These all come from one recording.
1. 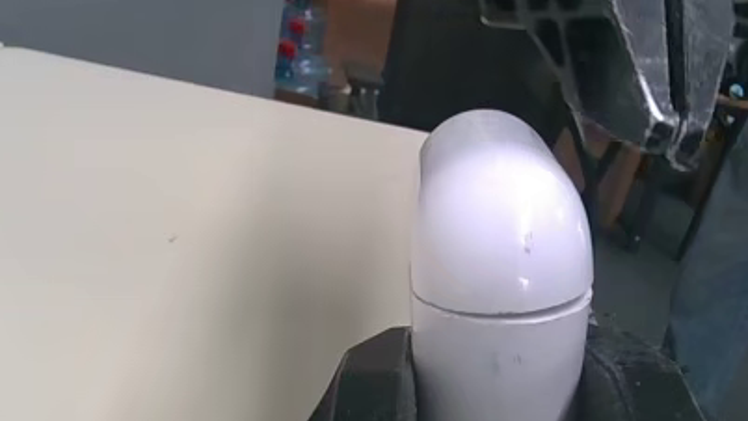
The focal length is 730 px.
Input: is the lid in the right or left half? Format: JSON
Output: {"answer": "right"}
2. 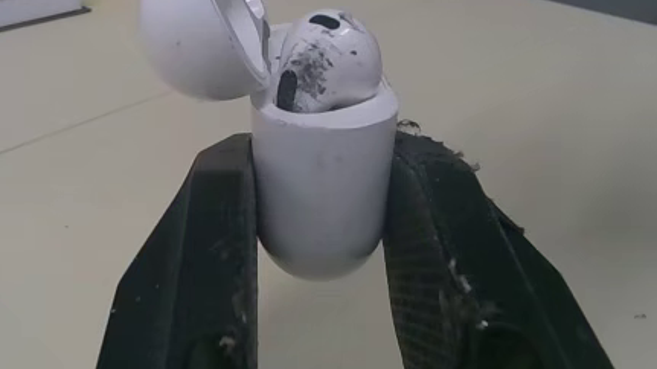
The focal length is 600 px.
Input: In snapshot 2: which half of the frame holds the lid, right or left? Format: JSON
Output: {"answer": "left"}
